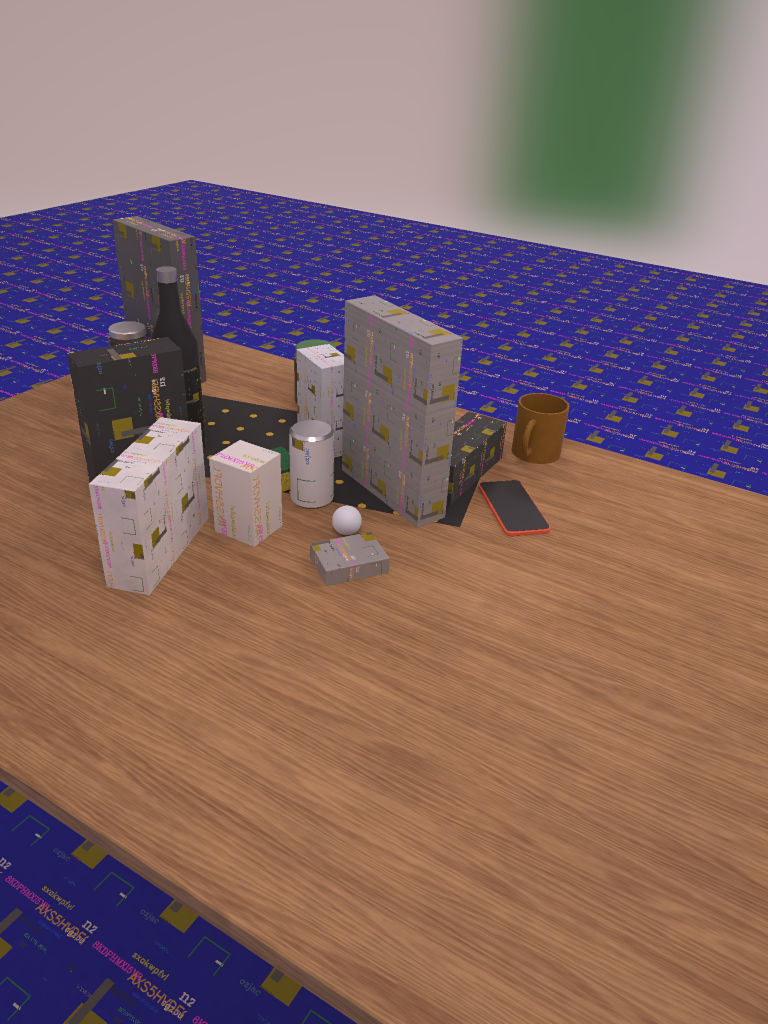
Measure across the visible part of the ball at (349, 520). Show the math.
True size ≈ 4.1 cm
Endpoints: (332, 520), (361, 520)
Size in the image = 361 − 332 = 29 px
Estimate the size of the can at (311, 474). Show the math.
True size ≈ 13.3 cm
Endpoints: (311, 420), (311, 508)
Size in the image = 508 − 420 = 88 px
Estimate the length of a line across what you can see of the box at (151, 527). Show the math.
True size ≈ 20.3 cm
Endpoints: (143, 433), (156, 585)
Size in the image = √((156 − 143)² + (585 − 433)²) = 153 px
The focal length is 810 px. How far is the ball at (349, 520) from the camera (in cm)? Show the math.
Distance = focal length × true size / size in the image = 810 × 4.1 / 29 = 114.5 cm
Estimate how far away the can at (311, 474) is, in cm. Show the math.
Distance = focal length × true size / size in the image = 810 × 13.3 / 88 = 122.4 cm
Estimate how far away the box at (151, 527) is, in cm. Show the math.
Distance = focal length × true size / size in the image = 810 × 20.3 / 153 = 107.5 cm
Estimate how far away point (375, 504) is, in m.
1.26
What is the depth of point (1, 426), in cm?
142.2
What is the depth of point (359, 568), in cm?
108.5
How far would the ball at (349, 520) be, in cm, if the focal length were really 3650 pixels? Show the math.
Distance = focal length × true size / size in the image = 3650 × 4.1 / 29 = 516.0 cm
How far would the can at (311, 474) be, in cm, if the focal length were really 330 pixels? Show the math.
Distance = focal length × true size / size in the image = 330 × 13.3 / 88 = 49.9 cm
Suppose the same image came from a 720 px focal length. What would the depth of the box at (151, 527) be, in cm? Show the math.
Distance = focal length × true size / size in the image = 720 × 20.3 / 153 = 95.5 cm
